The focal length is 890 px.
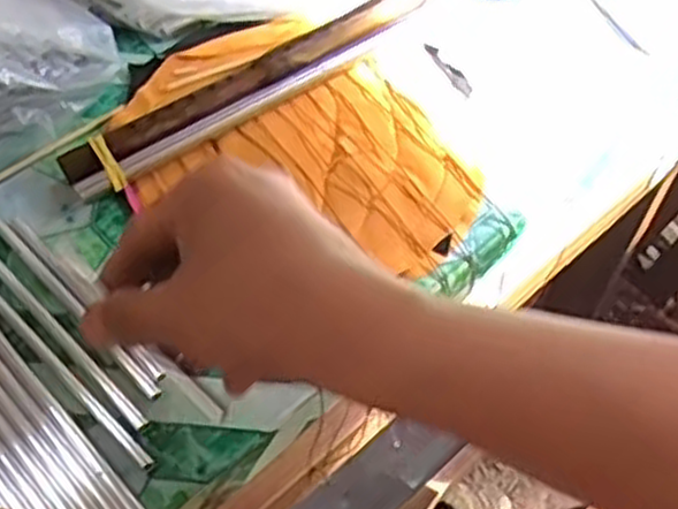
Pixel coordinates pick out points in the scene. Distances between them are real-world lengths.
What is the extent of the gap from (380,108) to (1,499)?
0.834ft

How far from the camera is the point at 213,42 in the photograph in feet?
1.56

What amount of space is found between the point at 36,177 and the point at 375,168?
0.17 metres

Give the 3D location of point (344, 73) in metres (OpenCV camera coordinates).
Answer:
(0.003, -0.096, 0.468)

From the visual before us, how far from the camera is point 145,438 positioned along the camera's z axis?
0.37m

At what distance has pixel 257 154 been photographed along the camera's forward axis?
440 millimetres

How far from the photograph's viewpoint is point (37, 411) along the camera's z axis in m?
0.38

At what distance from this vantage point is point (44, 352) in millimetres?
391

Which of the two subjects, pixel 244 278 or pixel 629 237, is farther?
pixel 629 237

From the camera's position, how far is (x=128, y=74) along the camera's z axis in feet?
1.55

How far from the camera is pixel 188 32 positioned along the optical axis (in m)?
0.49

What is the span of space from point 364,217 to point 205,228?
0.14 m

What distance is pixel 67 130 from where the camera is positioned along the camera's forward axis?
0.46m

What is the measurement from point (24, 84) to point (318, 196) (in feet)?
0.51

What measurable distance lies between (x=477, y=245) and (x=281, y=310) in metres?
0.17

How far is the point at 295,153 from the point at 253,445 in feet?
0.48

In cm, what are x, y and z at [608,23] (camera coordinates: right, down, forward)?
(14.9, -12.7, 48.8)

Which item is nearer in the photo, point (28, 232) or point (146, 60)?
point (28, 232)

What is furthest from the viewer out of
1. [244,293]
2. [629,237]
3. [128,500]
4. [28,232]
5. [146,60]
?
[629,237]

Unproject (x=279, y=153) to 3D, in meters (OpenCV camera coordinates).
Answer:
(-0.030, -0.050, 0.442)

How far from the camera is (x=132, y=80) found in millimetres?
478

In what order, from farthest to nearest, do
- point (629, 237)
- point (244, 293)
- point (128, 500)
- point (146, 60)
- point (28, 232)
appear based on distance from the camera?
point (629, 237) > point (146, 60) > point (28, 232) > point (128, 500) > point (244, 293)

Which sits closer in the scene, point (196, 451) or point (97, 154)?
point (196, 451)
